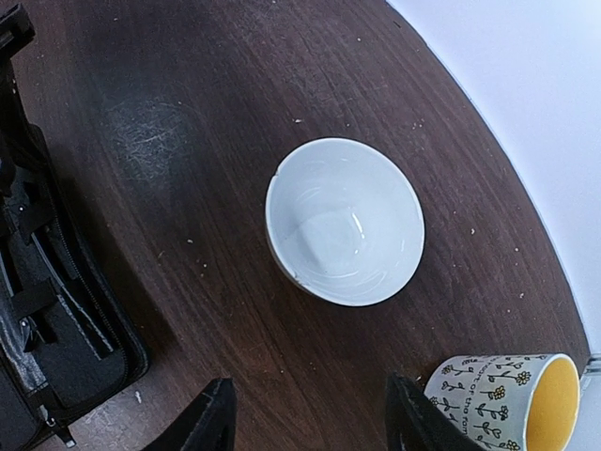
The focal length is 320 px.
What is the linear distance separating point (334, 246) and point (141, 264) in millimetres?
152

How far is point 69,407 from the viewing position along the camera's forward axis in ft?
0.506

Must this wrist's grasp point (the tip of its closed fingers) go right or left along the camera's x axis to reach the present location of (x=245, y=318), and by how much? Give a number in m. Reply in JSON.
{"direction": "left", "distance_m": 0.046}

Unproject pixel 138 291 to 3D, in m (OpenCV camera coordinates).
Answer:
(-0.122, 0.050, 0.208)

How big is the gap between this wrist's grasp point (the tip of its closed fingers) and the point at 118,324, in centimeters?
14.2

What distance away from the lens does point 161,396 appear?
190 mm

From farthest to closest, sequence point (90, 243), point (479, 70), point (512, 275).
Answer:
1. point (479, 70)
2. point (512, 275)
3. point (90, 243)

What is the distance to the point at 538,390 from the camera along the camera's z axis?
18.4 centimetres

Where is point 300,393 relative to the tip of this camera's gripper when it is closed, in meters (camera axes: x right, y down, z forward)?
(-0.006, 0.075, 0.129)

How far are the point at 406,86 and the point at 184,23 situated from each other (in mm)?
281

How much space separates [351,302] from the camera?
0.188 m

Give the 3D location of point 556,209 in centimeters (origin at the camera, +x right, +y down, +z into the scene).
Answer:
(38.6, -2.2, 38.4)

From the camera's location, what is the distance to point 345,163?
0.235m

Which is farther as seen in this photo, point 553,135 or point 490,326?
point 553,135

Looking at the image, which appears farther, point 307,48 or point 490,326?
point 307,48

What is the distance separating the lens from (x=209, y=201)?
0.807 ft

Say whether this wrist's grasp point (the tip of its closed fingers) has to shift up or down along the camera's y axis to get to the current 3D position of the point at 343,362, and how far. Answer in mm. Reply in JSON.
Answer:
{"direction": "down", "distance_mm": 57}

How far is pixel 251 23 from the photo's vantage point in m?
0.323

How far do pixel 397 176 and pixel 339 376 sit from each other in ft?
0.535

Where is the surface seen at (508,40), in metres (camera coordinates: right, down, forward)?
(0.291, -0.262, 0.340)

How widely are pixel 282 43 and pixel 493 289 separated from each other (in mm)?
369

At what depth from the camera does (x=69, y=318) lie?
168 millimetres

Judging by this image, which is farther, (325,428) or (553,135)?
(553,135)

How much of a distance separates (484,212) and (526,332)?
0.161m

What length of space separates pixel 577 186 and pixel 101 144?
58.2 cm

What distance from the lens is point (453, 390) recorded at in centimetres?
20.8

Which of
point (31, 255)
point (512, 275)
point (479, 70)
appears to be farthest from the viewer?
point (479, 70)
